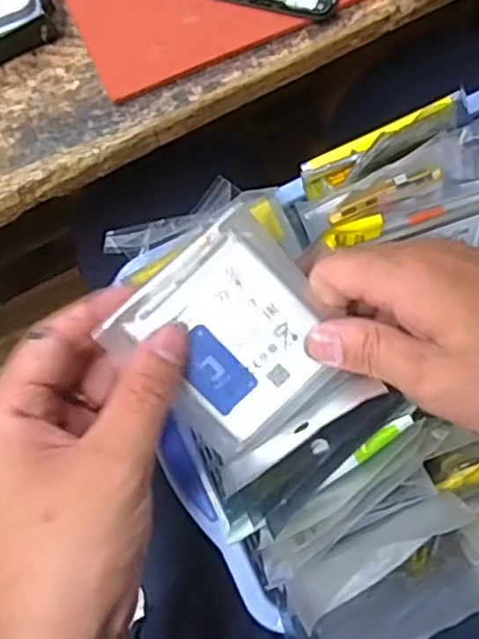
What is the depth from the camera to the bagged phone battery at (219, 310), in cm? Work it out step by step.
Opposite edges: (164, 261), (311, 398)
Real span across the view: about 8.9 cm
Span in the image = sqrt((311 - 164)^2 + (398 - 261)^2) = 201 px
Focal length: about 710 px
Distance from the camera = focal length * real span / span in the image = 710 * 8.9 / 201 = 31.4 cm
